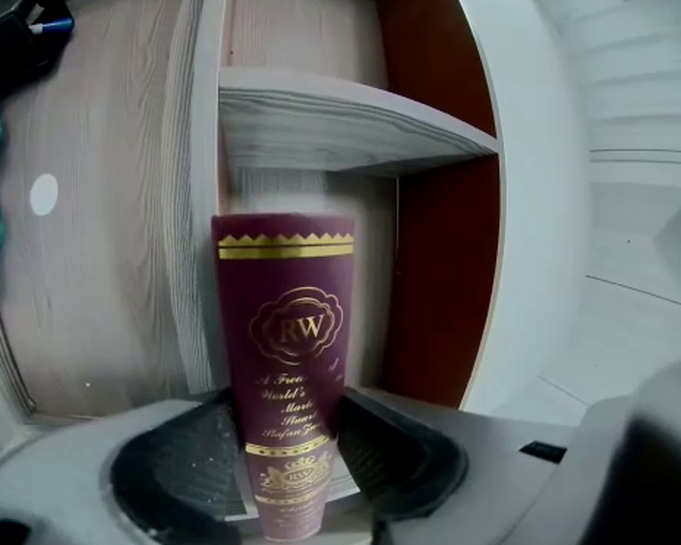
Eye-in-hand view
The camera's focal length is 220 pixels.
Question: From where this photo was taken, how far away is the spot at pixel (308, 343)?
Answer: 0.067 meters

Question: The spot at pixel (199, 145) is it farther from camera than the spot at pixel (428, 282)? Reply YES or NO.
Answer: NO

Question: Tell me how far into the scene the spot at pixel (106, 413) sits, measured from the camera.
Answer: 0.152 meters

